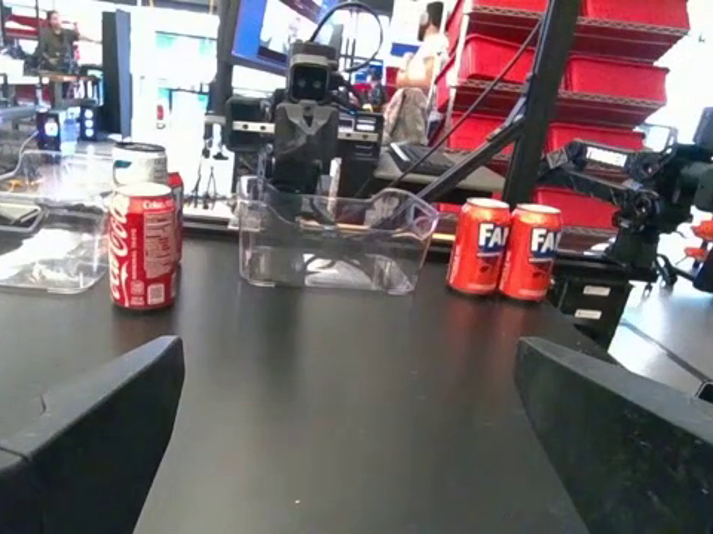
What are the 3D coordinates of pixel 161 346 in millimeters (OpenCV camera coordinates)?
(-39, 16, 93)

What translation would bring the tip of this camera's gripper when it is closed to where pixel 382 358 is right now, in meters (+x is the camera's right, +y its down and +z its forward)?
(0.023, 0.068, 0.359)

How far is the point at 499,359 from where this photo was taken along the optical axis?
50.2 cm

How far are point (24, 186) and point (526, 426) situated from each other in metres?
0.635

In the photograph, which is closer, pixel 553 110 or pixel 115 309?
pixel 115 309

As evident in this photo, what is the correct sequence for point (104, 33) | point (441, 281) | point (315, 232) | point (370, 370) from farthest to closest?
1. point (104, 33)
2. point (441, 281)
3. point (315, 232)
4. point (370, 370)

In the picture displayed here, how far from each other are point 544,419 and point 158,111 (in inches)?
195.70

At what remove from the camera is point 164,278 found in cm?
47.8

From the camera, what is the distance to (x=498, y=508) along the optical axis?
31.4cm

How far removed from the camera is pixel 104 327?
0.443 meters

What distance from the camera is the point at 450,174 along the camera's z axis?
0.767 meters

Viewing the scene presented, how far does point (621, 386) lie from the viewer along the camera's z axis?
80mm

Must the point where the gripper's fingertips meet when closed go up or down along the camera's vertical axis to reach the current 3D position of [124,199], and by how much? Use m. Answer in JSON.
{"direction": "up", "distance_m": 0.085}

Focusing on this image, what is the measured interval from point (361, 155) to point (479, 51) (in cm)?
214.5

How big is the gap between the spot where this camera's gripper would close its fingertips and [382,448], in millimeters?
263

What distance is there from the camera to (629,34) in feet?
8.167

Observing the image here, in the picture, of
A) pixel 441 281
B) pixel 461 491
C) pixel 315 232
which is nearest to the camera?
pixel 461 491

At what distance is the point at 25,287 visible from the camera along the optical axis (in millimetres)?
492

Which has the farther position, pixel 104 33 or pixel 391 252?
pixel 104 33

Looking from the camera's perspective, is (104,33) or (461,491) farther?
(104,33)

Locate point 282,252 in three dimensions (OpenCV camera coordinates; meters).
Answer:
(-0.090, -0.017, 0.582)

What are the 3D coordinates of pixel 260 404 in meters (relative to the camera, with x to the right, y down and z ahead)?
(-0.076, 0.108, 0.372)

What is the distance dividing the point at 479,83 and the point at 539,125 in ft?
6.272

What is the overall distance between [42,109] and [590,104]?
411.4cm

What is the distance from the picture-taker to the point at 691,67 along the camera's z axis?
343.7 centimetres

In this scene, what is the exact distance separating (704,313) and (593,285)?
3361 mm

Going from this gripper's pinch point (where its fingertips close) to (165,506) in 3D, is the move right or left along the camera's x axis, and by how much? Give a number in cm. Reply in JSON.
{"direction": "left", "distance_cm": 11.3}
